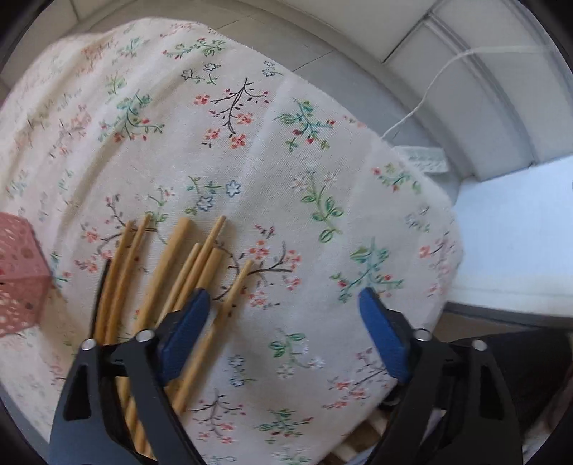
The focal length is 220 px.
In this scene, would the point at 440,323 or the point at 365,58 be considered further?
the point at 365,58

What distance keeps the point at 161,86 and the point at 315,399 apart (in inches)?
9.92

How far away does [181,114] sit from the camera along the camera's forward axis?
12.0cm

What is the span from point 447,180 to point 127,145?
706 millimetres

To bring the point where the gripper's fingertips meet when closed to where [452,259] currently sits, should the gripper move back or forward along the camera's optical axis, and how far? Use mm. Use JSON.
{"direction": "forward", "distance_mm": 28}

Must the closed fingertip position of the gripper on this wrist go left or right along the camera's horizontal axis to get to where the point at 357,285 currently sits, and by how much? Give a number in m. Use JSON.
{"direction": "right", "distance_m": 0.047}

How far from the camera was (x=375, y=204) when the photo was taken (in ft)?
0.471

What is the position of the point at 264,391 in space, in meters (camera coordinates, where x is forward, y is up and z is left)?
(0.118, -0.104, 0.015)

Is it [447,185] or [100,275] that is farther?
[447,185]

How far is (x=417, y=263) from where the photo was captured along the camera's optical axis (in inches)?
5.84

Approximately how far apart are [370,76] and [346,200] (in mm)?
601

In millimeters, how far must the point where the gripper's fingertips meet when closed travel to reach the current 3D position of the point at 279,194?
59

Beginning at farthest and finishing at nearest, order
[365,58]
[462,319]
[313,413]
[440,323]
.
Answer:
[365,58] → [440,323] → [462,319] → [313,413]

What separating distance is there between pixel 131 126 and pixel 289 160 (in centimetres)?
11.5

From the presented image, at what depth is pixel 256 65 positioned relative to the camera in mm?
134

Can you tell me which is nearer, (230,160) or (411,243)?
(230,160)

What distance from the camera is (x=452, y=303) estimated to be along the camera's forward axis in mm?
335

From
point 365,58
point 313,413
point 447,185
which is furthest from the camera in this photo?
point 447,185

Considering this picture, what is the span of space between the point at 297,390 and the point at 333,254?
3.80 inches

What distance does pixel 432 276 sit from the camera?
151 mm

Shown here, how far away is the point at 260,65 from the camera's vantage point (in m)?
0.134

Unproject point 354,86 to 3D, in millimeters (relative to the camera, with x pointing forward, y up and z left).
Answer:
(471, 393, -181)

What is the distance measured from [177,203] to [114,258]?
54mm

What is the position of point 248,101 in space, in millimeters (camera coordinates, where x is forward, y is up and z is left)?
(130, 91, 26)

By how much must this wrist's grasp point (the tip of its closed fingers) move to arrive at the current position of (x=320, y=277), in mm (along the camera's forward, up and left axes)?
(2, 8, -21)

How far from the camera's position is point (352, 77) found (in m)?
0.474

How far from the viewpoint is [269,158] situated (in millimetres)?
130
